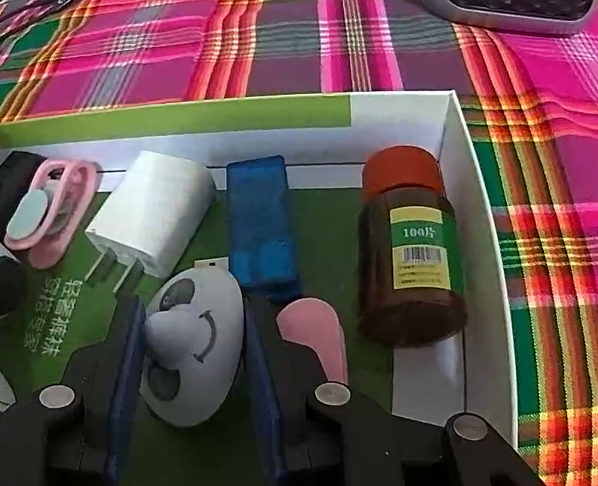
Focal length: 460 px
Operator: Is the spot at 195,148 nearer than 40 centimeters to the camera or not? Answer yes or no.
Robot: Yes.
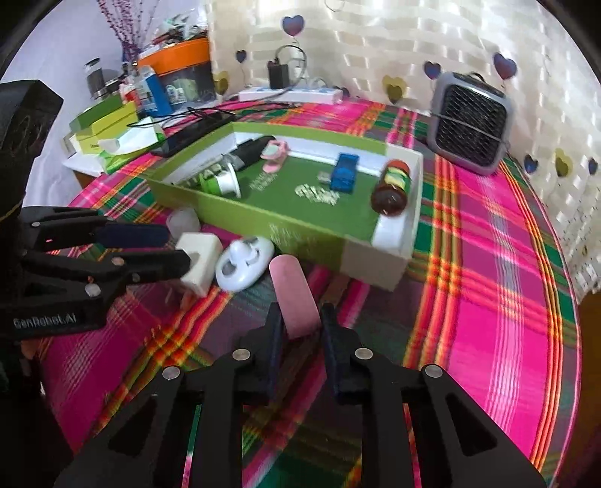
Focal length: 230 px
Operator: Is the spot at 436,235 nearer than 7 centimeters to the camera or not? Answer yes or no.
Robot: No.
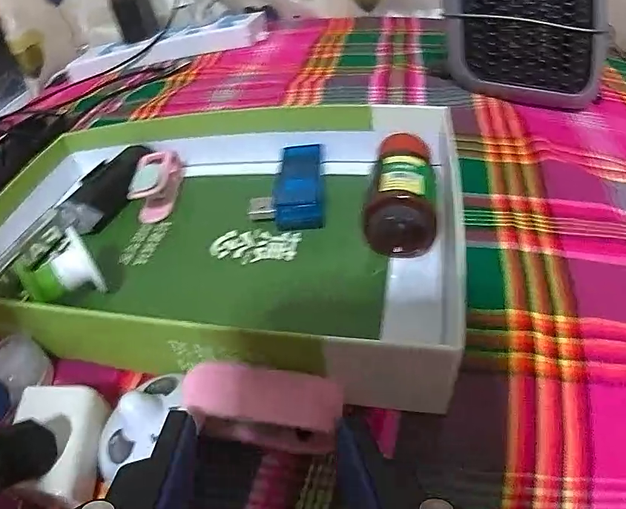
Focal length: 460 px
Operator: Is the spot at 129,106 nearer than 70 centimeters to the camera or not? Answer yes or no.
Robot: Yes.
